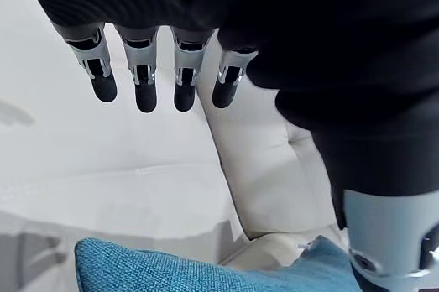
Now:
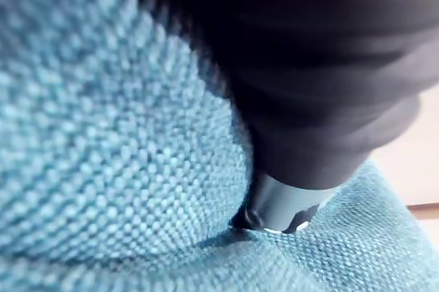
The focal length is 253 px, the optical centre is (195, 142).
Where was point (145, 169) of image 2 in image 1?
out of view
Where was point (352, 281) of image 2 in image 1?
out of view
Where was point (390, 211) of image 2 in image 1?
out of view
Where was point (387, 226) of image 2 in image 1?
out of view
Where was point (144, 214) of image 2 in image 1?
out of view
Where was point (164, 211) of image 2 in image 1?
out of view
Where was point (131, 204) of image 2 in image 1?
out of view
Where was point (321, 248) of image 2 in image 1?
out of view
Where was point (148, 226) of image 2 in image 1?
out of view
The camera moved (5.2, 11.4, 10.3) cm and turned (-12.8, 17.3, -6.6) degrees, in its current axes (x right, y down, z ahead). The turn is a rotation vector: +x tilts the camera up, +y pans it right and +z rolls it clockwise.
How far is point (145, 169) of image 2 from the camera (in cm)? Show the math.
Same point in image 1: out of view, so can't triangulate
Depth ~ 5.9 cm
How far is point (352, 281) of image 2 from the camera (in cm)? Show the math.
Same point in image 1: out of view, so can't triangulate
Depth ~ 8.4 cm
